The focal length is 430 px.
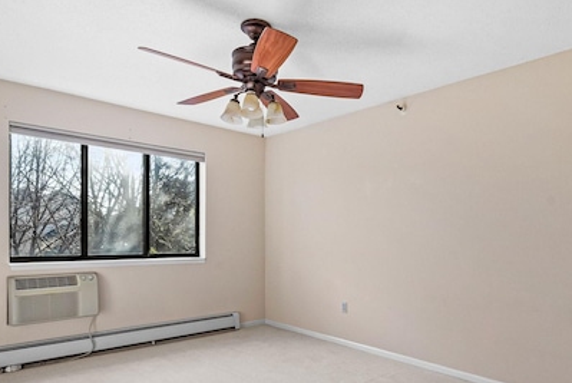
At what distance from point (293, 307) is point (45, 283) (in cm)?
240

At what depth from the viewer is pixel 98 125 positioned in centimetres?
415

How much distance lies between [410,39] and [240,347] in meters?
3.07

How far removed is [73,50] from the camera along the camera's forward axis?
3.08 meters

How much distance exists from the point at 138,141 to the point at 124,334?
187 centimetres

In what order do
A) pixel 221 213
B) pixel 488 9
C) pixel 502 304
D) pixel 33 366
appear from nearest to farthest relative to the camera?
pixel 488 9 < pixel 502 304 < pixel 33 366 < pixel 221 213

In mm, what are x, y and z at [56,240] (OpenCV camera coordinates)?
(-2051, 458, 4012)

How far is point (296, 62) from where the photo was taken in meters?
3.11

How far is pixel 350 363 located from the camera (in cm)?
348

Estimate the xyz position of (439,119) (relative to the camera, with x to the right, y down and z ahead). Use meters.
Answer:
(1.26, -0.58, 3.44)

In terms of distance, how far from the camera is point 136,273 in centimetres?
426

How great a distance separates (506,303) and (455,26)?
1.88 m

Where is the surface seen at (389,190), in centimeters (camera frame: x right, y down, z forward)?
(94, -1, 380)

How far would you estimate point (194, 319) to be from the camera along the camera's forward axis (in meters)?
4.55

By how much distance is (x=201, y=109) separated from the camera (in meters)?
4.31

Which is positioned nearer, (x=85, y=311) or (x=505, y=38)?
(x=505, y=38)

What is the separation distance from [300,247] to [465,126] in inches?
87.5

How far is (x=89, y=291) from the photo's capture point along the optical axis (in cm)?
390

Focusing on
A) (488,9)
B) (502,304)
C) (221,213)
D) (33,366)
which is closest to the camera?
(488,9)

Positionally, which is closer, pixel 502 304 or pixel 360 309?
pixel 502 304

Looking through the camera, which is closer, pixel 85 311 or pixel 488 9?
pixel 488 9

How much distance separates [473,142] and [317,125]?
1.83 metres

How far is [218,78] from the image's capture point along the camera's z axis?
137 inches
